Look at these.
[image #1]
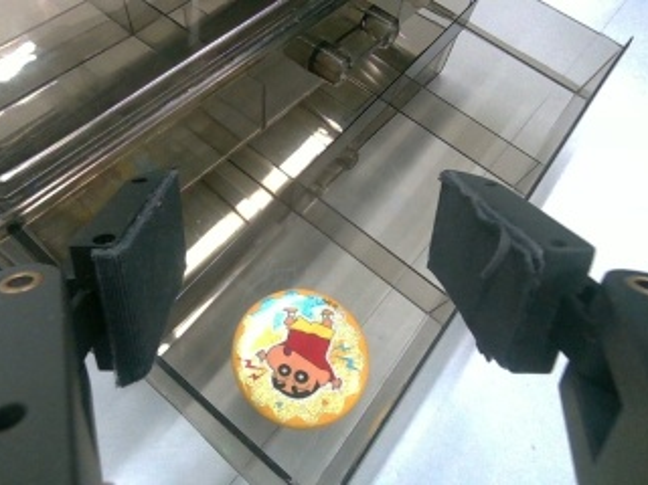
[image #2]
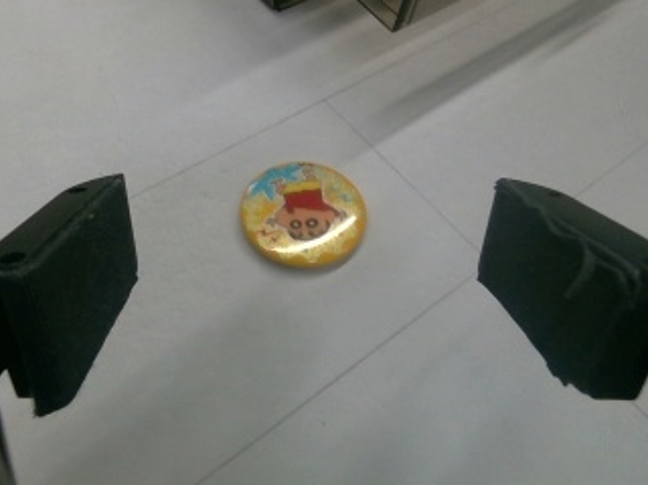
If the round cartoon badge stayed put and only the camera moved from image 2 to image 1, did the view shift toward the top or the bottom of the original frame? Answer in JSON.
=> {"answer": "the top"}
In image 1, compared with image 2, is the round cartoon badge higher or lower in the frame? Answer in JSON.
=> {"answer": "lower"}
